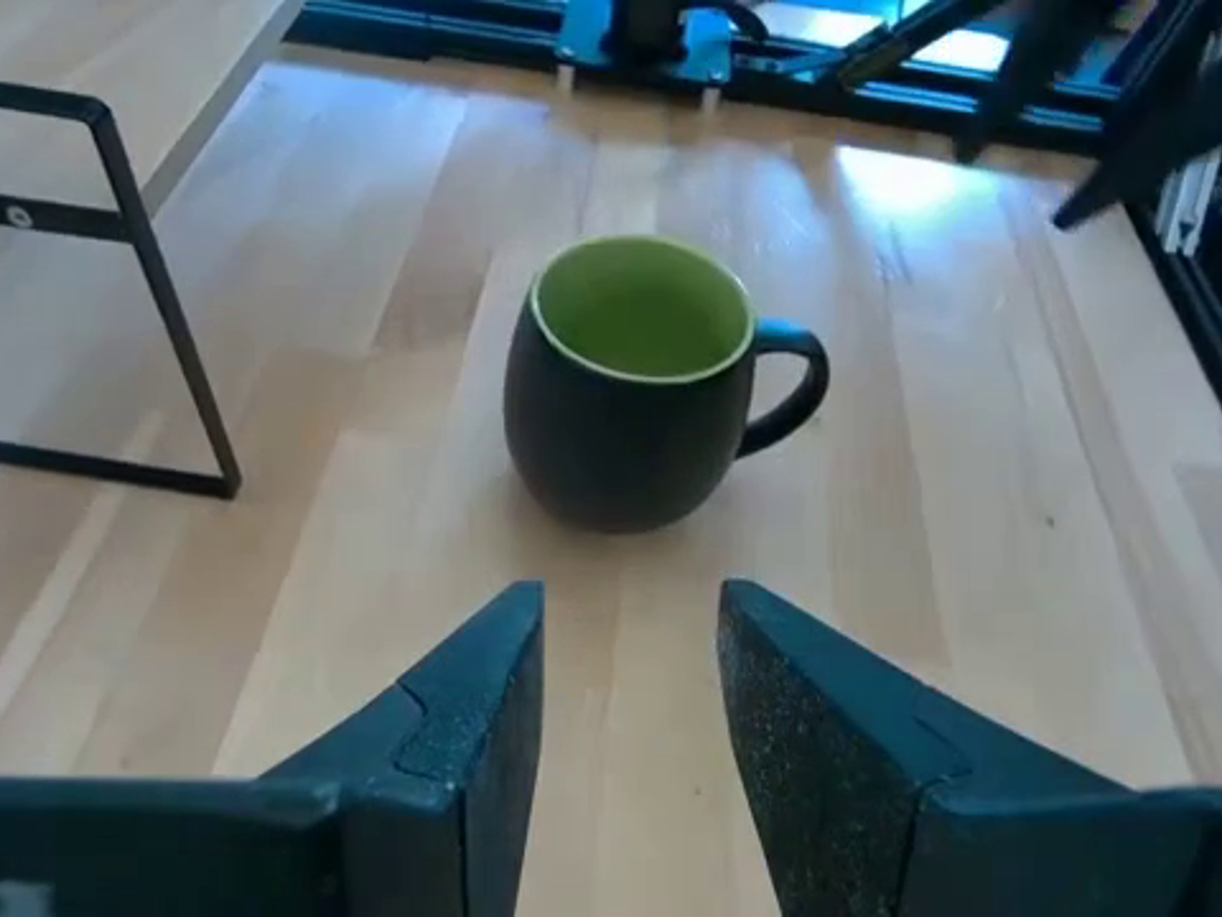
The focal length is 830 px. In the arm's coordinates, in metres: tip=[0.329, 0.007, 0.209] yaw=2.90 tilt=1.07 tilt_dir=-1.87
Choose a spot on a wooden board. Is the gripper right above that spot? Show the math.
Wooden board: pixel (3, 622)
Where the gripper would land: below the image
Gap right in the image: about -0.208 m
Gap up in the image: about 0.108 m
Image right, in the arm's axes = (cos(yaw), sin(yaw)) = (cos(2.90), sin(2.90)) = (-0.971, 0.239)
Image up, in the arm's axes = (-sin(yaw), cos(yaw)) = (-0.239, -0.971)
Move = gap right * image right + gap up * image up = -0.208 * (-0.971, 0.239) + 0.108 * (-0.239, -0.971) = (0.176, -0.155) m
Target = tip + move = (0.329, 0.007) + (0.176, -0.155) = (0.505, -0.148) m
Length of the move = sqrt(0.176^2 + (-0.155)^2) = 0.235 m
Lined up (within 0.02 m)? 0.235 >= 0.02, so no
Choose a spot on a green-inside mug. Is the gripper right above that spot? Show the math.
Green-inside mug: pixel (637, 342)
Where the gripper would land: below the image
Gap right in the image: about 0.040 m
Gap up in the image: about 0.216 m
Image right, in the arm's axes = (cos(yaw), sin(yaw)) = (cos(2.90), sin(2.90)) = (-0.971, 0.239)
Image up, in the arm's axes = (-sin(yaw), cos(yaw)) = (-0.239, -0.971)
Move = gap right * image right + gap up * image up = 0.040 * (-0.971, 0.239) + 0.216 * (-0.239, -0.971) = (-0.090, -0.200) m
Target = tip + move = (0.329, 0.007) + (-0.090, -0.200) = (0.239, -0.193) m
Length of the move = sqrt((-0.090)^2 + (-0.200)^2) = 0.219 m
Lined up (within 0.02 m)? 0.219 >= 0.02, so no
